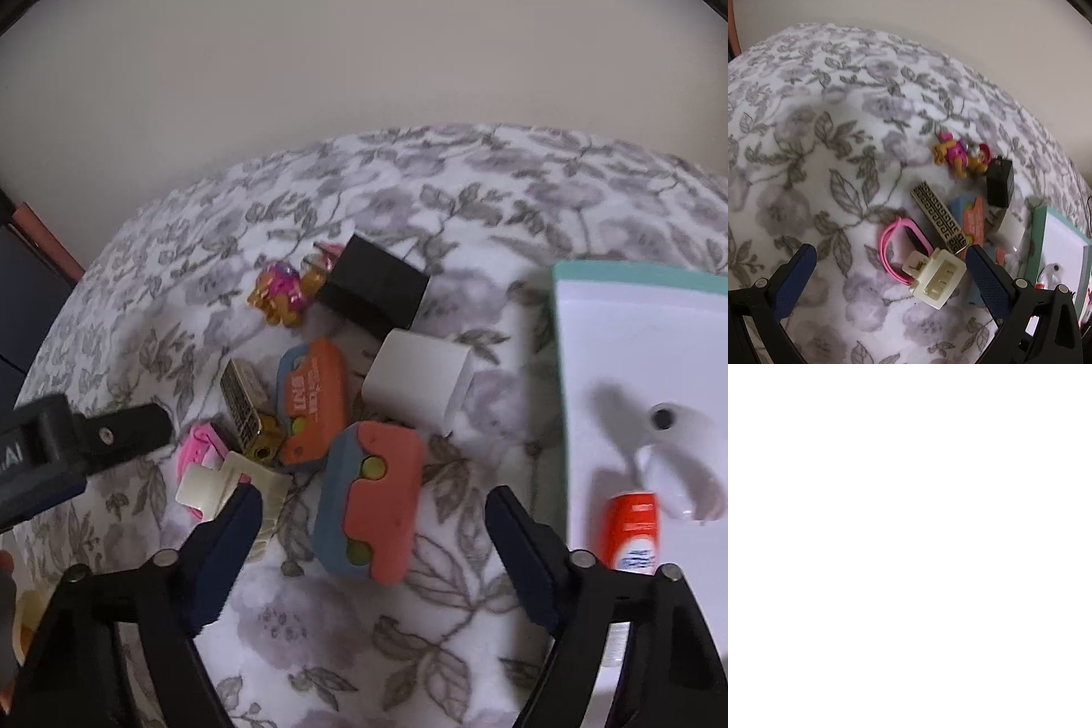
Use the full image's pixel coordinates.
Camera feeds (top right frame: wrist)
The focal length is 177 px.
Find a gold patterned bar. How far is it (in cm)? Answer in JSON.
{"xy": [938, 217], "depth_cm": 16.2}
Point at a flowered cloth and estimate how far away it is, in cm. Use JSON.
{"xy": [776, 176], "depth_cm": 17.2}
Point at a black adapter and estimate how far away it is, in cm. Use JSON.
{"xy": [1000, 182], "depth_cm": 16.5}
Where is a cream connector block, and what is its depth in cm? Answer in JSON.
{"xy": [938, 281], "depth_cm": 14.1}
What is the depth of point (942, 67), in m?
0.29
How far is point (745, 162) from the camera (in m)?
0.17
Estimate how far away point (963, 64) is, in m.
0.31
